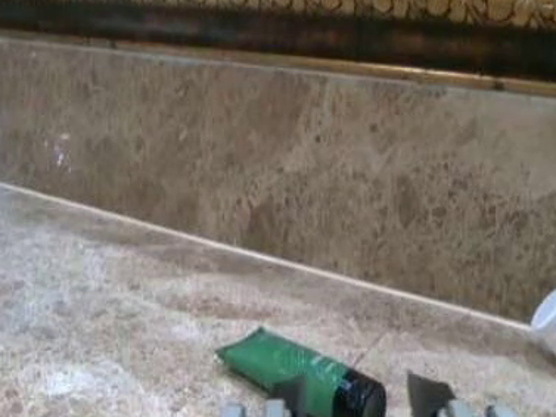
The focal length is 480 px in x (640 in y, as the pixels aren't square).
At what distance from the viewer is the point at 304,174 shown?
1.295ft

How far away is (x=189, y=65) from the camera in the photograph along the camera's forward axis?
17.09 inches

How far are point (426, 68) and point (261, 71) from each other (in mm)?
134

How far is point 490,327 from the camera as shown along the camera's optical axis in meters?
0.32

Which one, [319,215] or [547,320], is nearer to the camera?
[547,320]

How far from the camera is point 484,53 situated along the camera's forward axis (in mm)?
314

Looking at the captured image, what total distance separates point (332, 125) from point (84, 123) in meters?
0.27

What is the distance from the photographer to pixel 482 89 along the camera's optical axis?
1.046 feet

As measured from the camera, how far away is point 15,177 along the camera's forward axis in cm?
57.4

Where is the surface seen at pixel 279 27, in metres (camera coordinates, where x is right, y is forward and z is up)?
(0.002, 0.383, 0.106)

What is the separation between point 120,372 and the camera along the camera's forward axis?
282mm

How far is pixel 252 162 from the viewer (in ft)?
1.37

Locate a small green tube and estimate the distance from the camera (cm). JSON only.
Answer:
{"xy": [317, 375], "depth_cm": 24.3}

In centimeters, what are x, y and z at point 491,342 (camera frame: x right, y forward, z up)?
(14.5, 30.9, -6.8)

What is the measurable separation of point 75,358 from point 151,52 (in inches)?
9.47

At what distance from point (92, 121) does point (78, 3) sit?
0.269 feet

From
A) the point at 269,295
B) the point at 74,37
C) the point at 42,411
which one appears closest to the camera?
the point at 42,411

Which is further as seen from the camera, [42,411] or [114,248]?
[114,248]
